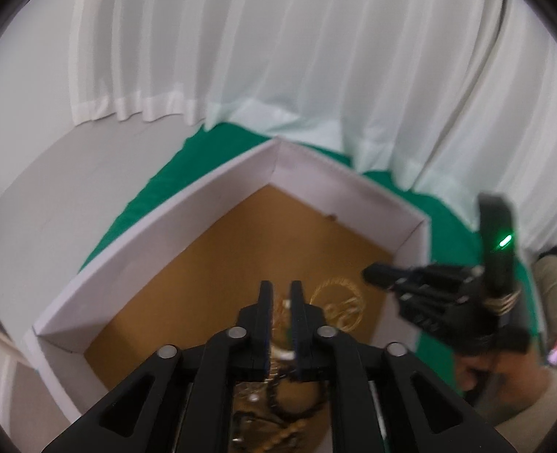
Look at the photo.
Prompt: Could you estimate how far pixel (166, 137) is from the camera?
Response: 19.7in

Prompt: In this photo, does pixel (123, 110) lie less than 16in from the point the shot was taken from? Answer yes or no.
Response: no

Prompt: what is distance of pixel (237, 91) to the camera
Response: 19.5in

